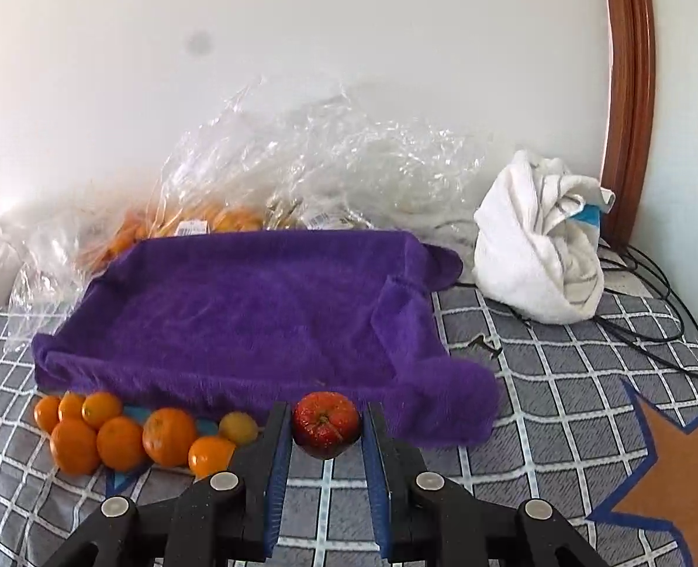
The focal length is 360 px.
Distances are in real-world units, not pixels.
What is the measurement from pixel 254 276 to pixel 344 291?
0.100m

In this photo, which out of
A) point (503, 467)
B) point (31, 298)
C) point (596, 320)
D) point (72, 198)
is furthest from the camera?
point (72, 198)

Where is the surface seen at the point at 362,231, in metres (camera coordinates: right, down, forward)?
(0.014, -0.054, 0.372)

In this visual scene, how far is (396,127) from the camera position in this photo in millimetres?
398

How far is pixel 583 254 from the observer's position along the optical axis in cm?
30.5

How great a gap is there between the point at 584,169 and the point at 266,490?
24.30 inches

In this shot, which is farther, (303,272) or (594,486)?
(303,272)

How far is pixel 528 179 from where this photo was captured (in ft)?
1.047

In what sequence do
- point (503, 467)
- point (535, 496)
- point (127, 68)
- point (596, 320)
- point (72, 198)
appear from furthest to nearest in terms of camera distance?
point (72, 198), point (127, 68), point (596, 320), point (503, 467), point (535, 496)

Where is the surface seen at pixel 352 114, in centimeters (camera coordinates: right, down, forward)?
(0.7, -21.9, 43.3)

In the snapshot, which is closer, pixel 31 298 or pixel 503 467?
pixel 503 467

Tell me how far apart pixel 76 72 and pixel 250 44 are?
0.983 feet

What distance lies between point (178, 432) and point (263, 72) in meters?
0.442

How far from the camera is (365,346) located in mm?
280

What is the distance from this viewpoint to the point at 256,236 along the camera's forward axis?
0.386 m

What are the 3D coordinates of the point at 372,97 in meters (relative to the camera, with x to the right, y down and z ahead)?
(0.035, -0.251, 0.438)

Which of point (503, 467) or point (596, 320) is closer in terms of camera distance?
point (503, 467)

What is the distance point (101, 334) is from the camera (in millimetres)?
305

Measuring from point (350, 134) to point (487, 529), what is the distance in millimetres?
440

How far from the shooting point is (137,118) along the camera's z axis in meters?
0.439

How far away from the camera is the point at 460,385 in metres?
0.201

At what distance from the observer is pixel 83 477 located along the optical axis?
18.2cm

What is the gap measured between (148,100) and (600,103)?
68.3cm
